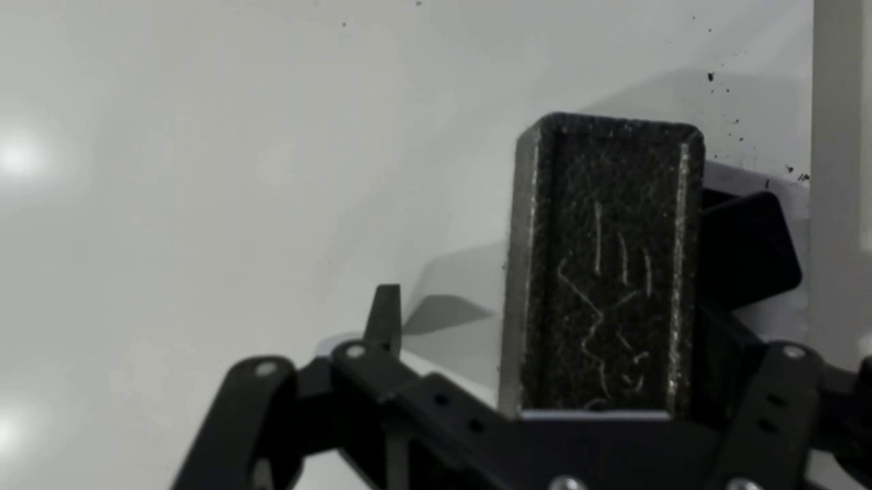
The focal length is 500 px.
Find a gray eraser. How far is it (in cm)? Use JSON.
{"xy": [613, 272], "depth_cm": 14.3}
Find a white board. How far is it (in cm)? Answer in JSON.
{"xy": [238, 204], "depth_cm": 16.0}
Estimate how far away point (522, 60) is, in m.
0.169
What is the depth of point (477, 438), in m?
0.082
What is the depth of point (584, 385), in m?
0.141
